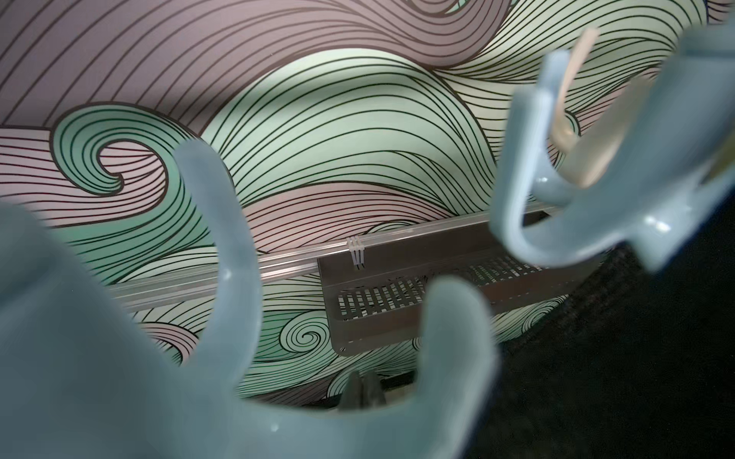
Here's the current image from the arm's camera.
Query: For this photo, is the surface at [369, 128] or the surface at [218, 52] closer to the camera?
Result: The surface at [218, 52]
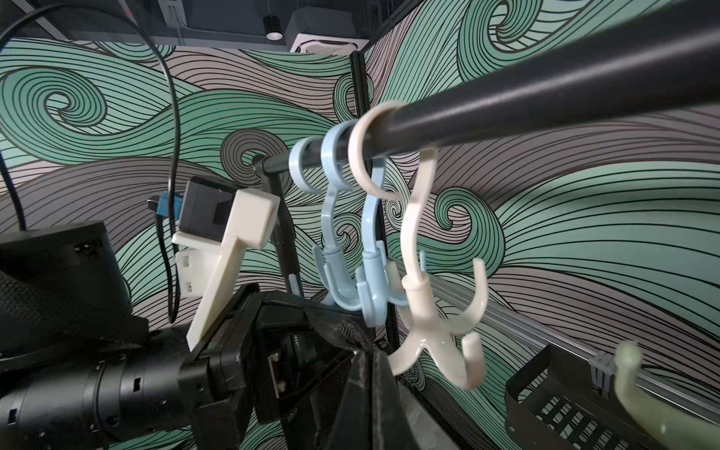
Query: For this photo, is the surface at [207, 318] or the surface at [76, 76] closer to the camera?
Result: The surface at [207, 318]
